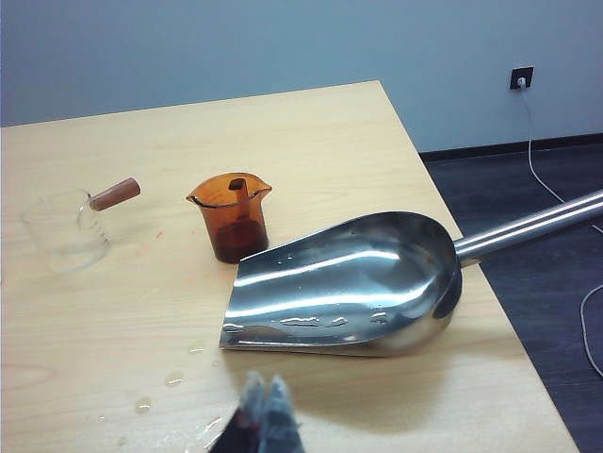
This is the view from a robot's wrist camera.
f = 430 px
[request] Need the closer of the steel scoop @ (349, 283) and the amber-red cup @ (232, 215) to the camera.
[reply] the steel scoop
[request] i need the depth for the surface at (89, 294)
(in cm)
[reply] 36.3 cm
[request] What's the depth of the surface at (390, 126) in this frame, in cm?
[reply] 58.5 cm
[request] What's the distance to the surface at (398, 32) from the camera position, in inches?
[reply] 67.6 in
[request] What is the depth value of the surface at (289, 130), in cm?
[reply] 61.6 cm
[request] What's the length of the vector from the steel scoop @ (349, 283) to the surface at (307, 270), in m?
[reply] 0.033 m
